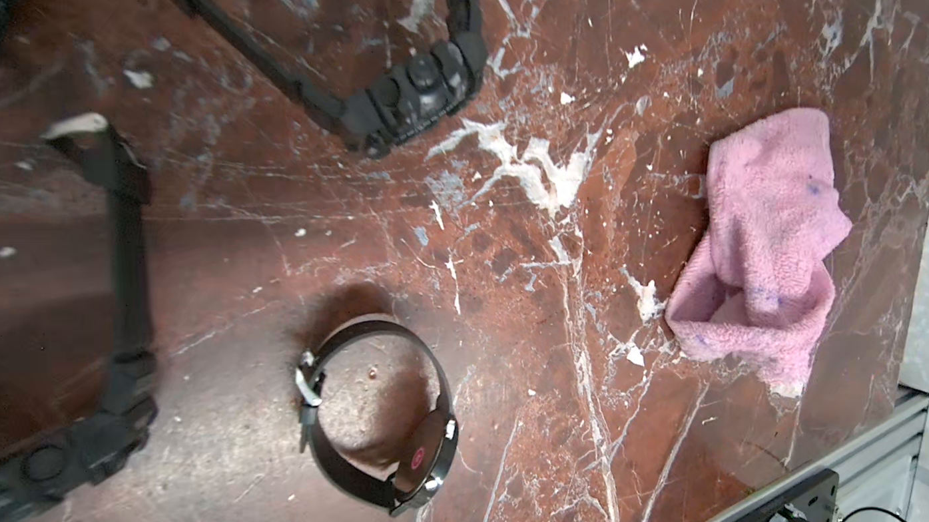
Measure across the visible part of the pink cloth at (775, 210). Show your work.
Real span: about 16.6 cm
Edge pixels: (735, 354), (805, 108)
Span in the image = sqrt((805 - 735)^2 + (354 - 108)^2) = 256 px
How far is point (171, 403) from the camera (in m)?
0.167
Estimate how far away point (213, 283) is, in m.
0.166
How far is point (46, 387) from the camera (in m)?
0.149
